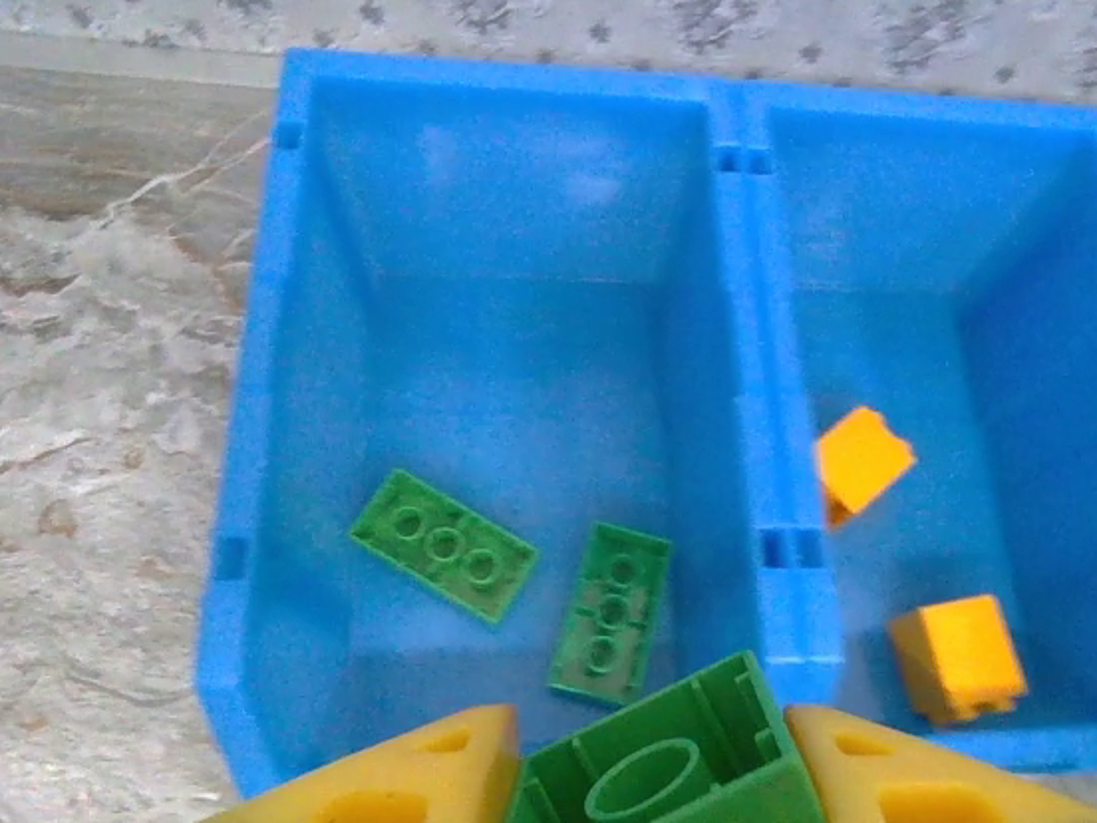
Prompt: Which is nearer to us in this shot, the small green lego at <672, 820> or the orange-yellow lego at <861, 460>? Answer in a sentence.
Response: Looking at the small green lego at <672, 820> and the orange-yellow lego at <861, 460>, the camera sits closer to the small green lego.

Prompt: Ignore everything else; how wide is the small green plastic brick at <473, 561>? A rough figure will do. Answer in a sentence.
Response: The physical width of the small green plastic brick at <473, 561> comes out to 3cm.

Prompt: What depth does the camera see the small green plastic brick at <473, 561> at? A rough figure will do. Answer in a sentence.
Response: The range from the camera to the small green plastic brick at <473, 561> is 29cm.

Prompt: Taking depth into account, what's the distance between the small green lego at <672, 820> and the small green plastic brick at <473, 561>? A rough figure will do. Answer in a sentence.
Response: The distance separating the small green lego at <672, 820> and the small green plastic brick at <473, 561> is roughly 24cm.

Prompt: How long does the small green plastic brick at <473, 561> measure from end to end? A rough figure will do. Answer in a sentence.
Response: The actual length of the small green plastic brick at <473, 561> is close to 6cm.

